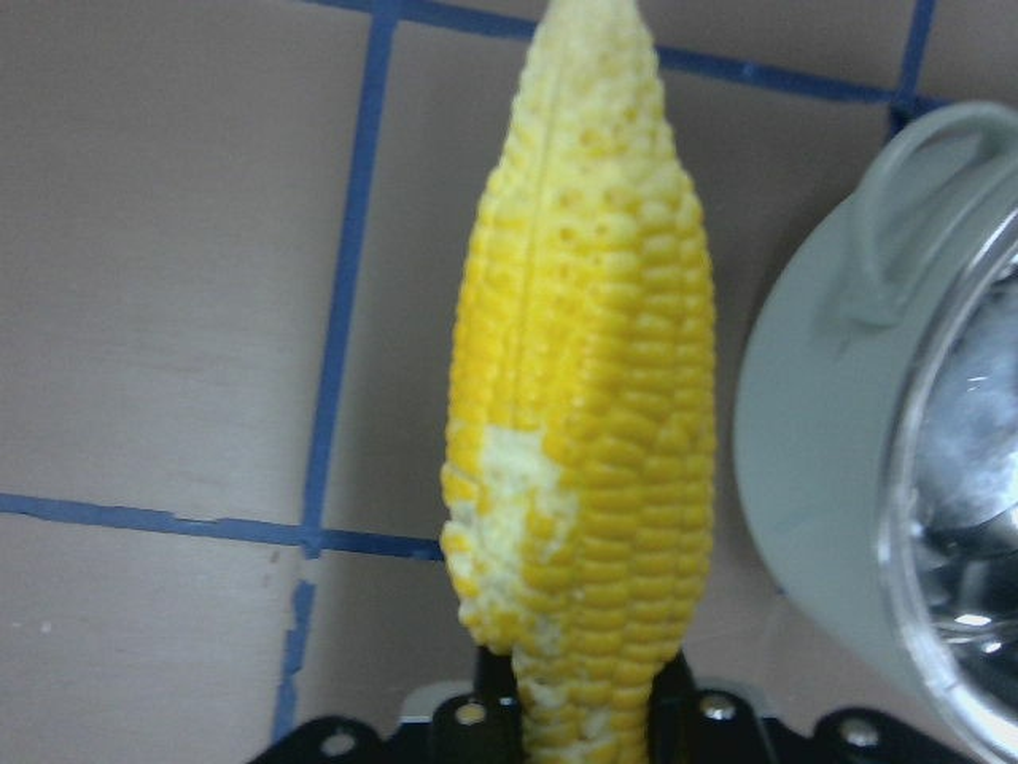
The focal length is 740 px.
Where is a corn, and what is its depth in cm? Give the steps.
Location: (578, 473)
Edges: (451, 378), (712, 384)
Span in pixels = sqrt((712 - 451)^2 + (384 - 378)^2) = 261 px
Actual span: about 4.4 cm
Depth = focal length * actual span / span in pixels = 740 * 4.4 / 261 = 12.5 cm
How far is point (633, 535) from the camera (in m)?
0.12
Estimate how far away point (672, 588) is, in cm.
12.2
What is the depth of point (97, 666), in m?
0.35
